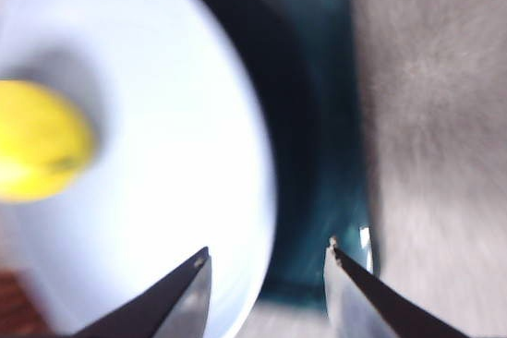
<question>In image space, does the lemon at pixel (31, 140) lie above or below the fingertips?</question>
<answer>above</answer>
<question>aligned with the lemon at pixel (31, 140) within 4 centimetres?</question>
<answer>no</answer>
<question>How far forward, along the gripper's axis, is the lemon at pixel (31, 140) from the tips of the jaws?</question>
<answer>7.6 centimetres</answer>
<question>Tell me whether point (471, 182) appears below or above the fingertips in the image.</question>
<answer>above</answer>
